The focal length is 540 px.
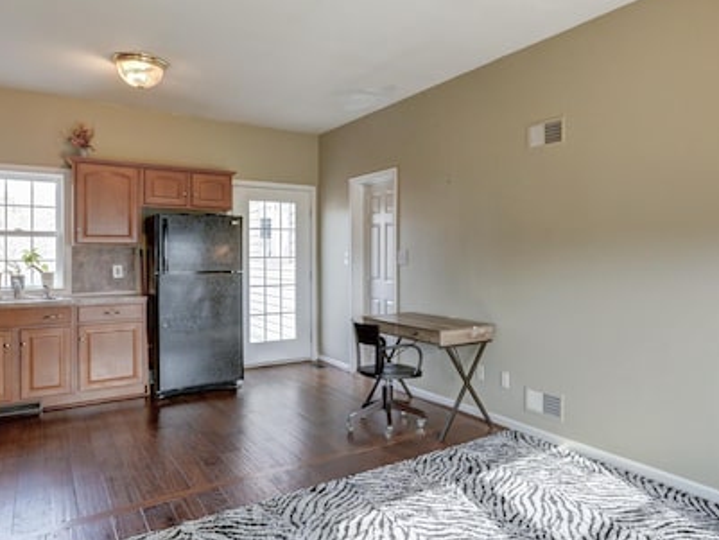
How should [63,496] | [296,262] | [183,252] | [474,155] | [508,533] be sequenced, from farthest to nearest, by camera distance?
[296,262], [183,252], [474,155], [63,496], [508,533]

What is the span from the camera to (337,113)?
5546 mm

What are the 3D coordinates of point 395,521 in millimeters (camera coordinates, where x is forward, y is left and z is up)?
(2631, -189, -1208)

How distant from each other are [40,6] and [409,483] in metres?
3.46

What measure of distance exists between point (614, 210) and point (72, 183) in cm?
462

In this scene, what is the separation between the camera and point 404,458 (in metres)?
3.45

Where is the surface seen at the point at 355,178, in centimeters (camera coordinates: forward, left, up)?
(575, 1, 98)

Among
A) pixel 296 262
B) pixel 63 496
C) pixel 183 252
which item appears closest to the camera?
pixel 63 496

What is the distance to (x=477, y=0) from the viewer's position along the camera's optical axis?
2.97 meters

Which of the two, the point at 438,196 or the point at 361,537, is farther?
the point at 438,196

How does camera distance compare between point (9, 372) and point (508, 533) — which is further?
point (9, 372)

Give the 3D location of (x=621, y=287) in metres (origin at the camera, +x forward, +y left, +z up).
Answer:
(3.00, -1.57, -0.11)

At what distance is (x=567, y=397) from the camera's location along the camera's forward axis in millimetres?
3383

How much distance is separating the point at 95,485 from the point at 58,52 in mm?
2931

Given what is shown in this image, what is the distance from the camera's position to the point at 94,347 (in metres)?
5.07

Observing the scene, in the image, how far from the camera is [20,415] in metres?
4.82

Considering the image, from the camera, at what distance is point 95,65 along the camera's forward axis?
14.3 ft

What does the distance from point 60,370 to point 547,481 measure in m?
4.04

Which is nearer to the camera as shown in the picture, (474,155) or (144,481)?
(144,481)

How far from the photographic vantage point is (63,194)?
5404 millimetres

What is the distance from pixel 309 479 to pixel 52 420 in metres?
2.54

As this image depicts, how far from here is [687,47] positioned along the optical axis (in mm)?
2600

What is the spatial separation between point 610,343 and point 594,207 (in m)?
0.85
